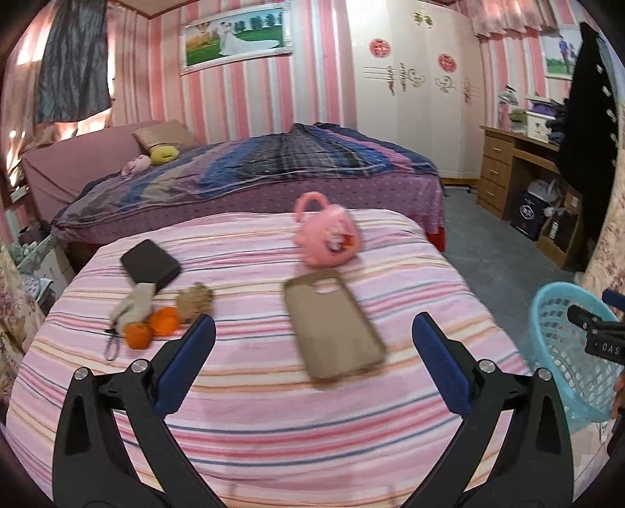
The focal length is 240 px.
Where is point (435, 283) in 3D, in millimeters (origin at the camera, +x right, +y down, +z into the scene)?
(152, 43, 269)

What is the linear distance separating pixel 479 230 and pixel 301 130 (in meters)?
1.88

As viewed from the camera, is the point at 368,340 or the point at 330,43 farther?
the point at 330,43

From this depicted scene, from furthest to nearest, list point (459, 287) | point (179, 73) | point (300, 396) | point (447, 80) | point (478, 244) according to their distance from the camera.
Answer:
1. point (179, 73)
2. point (447, 80)
3. point (478, 244)
4. point (459, 287)
5. point (300, 396)

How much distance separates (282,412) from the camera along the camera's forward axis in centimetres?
16.1

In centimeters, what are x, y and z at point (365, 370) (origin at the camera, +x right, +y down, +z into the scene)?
(4.7, 10.8, 19.1)

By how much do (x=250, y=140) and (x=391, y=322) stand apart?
2155 millimetres

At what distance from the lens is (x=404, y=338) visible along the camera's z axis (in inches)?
8.36

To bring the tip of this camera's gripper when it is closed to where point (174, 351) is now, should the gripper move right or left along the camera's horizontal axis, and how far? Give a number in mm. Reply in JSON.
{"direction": "left", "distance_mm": 50}

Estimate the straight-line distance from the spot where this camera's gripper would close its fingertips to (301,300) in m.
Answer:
0.15

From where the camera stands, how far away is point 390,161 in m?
0.87

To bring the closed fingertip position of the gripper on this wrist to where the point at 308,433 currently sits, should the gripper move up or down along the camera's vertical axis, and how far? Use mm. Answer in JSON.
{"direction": "down", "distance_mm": 106}

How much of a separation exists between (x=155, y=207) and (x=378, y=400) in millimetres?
989

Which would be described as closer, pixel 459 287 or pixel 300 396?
pixel 300 396

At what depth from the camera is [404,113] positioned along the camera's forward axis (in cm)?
191.2

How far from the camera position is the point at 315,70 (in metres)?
2.16

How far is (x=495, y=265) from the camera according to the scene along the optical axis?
1052 mm

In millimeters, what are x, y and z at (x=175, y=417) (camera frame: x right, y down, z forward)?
(-120, 148, 148)

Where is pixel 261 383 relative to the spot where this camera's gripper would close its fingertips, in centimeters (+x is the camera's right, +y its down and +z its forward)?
(-4.5, 8.4, 5.6)

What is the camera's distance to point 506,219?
1517 mm

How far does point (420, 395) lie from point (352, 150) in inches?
38.56

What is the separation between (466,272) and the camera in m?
1.04

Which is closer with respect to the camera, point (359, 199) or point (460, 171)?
point (359, 199)

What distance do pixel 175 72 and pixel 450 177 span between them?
3406mm

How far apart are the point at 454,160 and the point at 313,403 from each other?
2720 millimetres

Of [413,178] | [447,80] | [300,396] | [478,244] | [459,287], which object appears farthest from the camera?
[447,80]

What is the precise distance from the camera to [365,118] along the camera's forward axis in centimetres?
193.7
